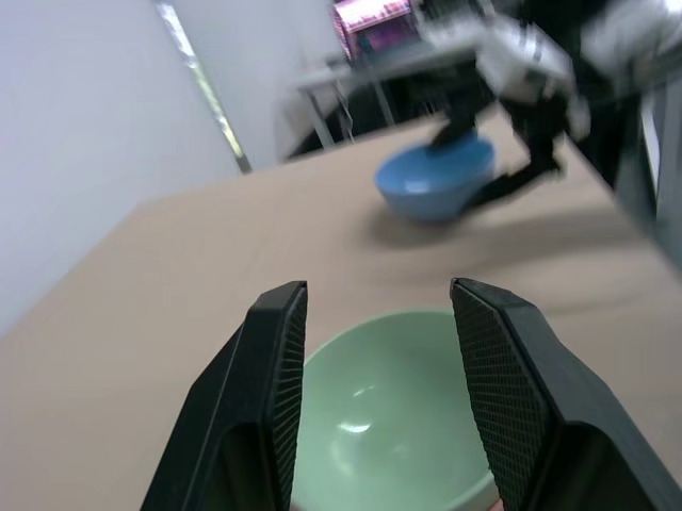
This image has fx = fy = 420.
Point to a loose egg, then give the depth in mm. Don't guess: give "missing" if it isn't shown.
missing
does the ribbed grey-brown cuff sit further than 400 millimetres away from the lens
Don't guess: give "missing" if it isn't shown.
missing
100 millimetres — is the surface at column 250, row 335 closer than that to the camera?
yes
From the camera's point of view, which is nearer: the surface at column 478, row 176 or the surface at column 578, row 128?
the surface at column 578, row 128
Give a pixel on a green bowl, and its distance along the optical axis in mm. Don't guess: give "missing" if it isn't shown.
column 389, row 409, 263 millimetres
